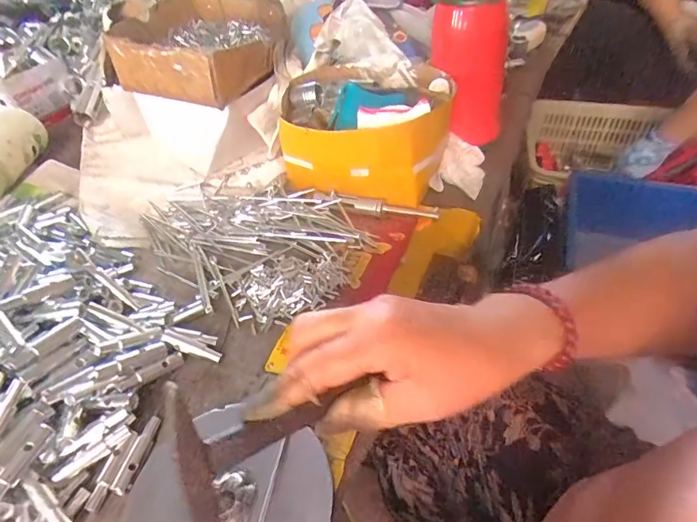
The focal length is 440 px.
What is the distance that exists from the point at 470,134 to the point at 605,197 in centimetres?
55.1

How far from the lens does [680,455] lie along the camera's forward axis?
257 millimetres

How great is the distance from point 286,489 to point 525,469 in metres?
0.274

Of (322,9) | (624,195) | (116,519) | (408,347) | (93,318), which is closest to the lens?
(408,347)

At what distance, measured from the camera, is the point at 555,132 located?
1.193m

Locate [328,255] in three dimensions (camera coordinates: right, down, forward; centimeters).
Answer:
(-1.9, -0.5, 42.3)

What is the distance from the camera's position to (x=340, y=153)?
0.433 m

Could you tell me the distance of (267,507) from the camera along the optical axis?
0.267m

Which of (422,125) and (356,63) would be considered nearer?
(422,125)

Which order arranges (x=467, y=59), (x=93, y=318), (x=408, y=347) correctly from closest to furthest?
(x=408, y=347), (x=93, y=318), (x=467, y=59)

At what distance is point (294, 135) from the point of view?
44.1 cm

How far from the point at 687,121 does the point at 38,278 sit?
3.741 feet

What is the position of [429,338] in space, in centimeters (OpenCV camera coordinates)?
(4.5, 4.3, 24.6)

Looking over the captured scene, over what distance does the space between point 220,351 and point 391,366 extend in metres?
0.176

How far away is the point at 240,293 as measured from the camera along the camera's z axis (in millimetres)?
405

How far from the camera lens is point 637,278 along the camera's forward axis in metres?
0.328

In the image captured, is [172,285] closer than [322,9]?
Yes

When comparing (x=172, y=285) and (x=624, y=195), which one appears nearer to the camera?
(x=172, y=285)

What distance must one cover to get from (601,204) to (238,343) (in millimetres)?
884

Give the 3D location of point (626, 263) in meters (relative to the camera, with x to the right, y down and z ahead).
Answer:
(0.212, 0.002, 0.336)

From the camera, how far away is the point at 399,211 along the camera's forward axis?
45.4 cm

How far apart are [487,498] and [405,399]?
27.3cm

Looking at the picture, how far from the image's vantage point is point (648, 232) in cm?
95.7
